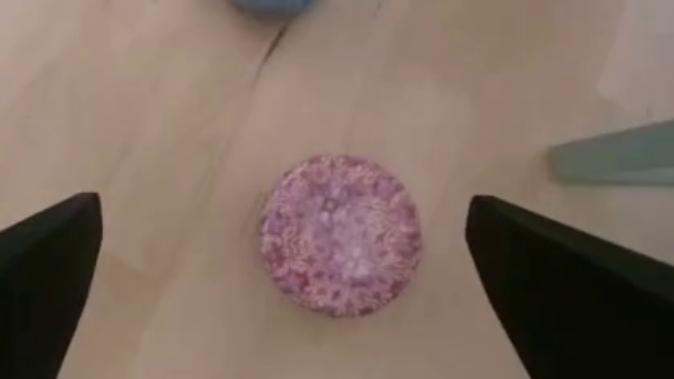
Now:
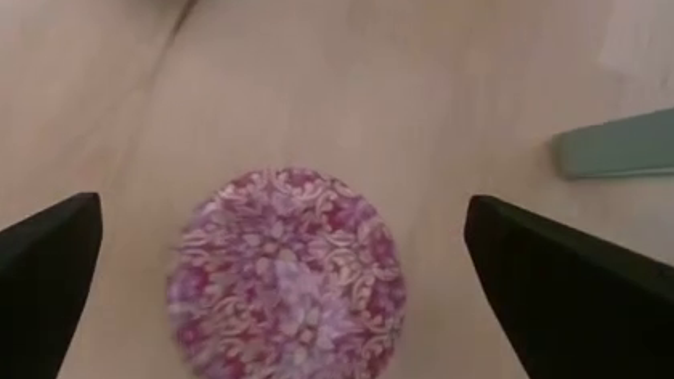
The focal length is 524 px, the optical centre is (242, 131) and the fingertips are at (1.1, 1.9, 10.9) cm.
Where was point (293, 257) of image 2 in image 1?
[345, 213]
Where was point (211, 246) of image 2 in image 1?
[291, 201]
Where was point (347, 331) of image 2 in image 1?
[378, 264]
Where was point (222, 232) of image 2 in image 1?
[298, 192]
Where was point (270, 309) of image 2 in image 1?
[328, 244]
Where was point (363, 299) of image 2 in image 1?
[390, 244]
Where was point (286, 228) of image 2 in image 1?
[341, 194]
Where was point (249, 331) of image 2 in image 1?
[312, 257]
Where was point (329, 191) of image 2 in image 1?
[373, 172]
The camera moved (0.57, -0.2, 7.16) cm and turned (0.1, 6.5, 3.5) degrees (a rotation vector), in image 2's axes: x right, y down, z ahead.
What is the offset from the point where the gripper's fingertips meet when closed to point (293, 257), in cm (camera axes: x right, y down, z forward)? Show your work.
Match in image 1: (345, 213)
Lens distortion: small
Without the rotation = (345, 213) rotated by (-0.1, -6.5, -3.5) degrees = (289, 208)
Parallax in y = 208 - 257 = -49 px
Pixels from centre = 208 - 131 = 77 px
Depth = (focal length * move down - pixels from centre * move ahead) / parallax = (524 * (-0.2) - 77 * 7.16) / (-49) = (-104.8 - 551.32) / (-49) = -656.12 / (-49) = 13.4 cm
Right of the camera = (x - centre x) * depth / focal length = (293 - 242) * 13.4 / 524 = 1.3 cm
Down from the camera = (y - centre y) * depth / focal length = (257 - 131) * 13.4 / 524 = 3.2 cm
From the fingertips = (right, down, depth) - fingertips = (1.3, 3.2, 13.4) - (1.1, 1.9, 10.9) = (0.2, 1.3, 2.5) cm
Would the fingertips close on that exact spot? no
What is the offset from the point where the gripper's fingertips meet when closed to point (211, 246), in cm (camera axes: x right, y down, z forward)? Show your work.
Match in image 1: (291, 201)
Lens distortion: small
Without the rotation = (291, 201) rotated by (-0.1, -6.5, -3.5) degrees = (236, 200)
Parallax in y = 200 - 246 = -46 px
Pixels from centre = 200 - 131 = 69 px
Depth = (focal length * move down - pixels from centre * move ahead) / parallax = (524 * (-0.2) - 69 * 7.16) / (-46) = (-104.8 - 494.04) / (-46) = -598.84 / (-46) = 13.0 cm
Right of the camera = (x - centre x) * depth / focal length = (211 - 242) * 13.0 / 524 = -0.8 cm
Down from the camera = (y - centre y) * depth / focal length = (246 - 131) * 13.0 / 524 = 2.9 cm
From the fingertips = (right, down, depth) - fingertips = (-0.8, 2.9, 13.0) - (1.1, 1.9, 10.9) = (-1.9, 1.0, 2.1) cm
Would the fingertips close on that exact spot? no
